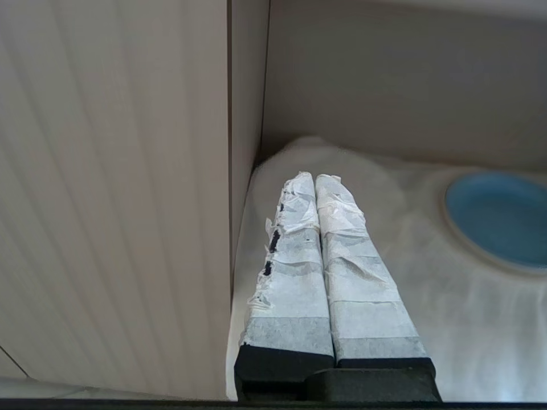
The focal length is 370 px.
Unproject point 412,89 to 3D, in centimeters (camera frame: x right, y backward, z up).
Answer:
(24.2, -64.0, 20.0)

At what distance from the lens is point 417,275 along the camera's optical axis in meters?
0.489

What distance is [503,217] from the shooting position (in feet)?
1.854

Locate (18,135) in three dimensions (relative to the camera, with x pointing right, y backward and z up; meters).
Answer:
(-0.212, -0.314, 0.058)

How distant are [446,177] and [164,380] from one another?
597mm

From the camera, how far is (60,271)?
44.3cm

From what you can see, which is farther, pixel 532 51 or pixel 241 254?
pixel 532 51

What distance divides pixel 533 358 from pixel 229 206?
41.0 cm

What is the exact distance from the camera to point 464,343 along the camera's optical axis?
438mm

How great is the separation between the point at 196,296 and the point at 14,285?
0.231 meters

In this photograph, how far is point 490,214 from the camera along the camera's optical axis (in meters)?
0.567

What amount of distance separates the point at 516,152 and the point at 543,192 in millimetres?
152

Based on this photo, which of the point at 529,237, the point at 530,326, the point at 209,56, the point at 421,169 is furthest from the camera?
the point at 421,169

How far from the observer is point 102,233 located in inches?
15.35

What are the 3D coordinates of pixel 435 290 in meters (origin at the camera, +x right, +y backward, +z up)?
(0.210, -0.476, -0.111)

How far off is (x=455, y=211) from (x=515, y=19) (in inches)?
11.59

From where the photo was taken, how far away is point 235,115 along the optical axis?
12.33 inches

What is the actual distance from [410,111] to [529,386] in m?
0.457

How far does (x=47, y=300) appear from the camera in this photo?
0.491m

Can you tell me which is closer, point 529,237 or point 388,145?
point 529,237

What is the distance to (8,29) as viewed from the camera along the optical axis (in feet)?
0.840

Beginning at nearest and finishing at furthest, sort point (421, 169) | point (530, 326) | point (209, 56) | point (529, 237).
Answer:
1. point (209, 56)
2. point (530, 326)
3. point (529, 237)
4. point (421, 169)

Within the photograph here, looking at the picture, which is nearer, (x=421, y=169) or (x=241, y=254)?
(x=241, y=254)
